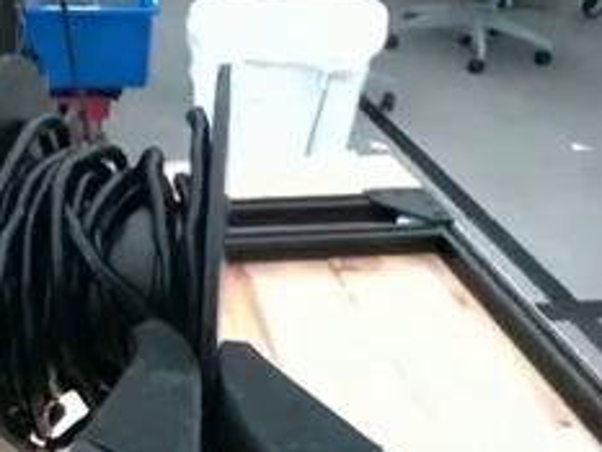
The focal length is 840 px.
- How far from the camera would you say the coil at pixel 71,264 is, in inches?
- About 4.9 inches.
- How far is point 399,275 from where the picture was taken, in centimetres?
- About 70.7 centimetres.
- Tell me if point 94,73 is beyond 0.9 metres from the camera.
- Yes.
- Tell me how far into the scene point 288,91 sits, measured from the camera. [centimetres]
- About 177.8 centimetres.
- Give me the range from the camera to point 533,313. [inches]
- About 25.9 inches.
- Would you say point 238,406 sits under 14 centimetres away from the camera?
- Yes.
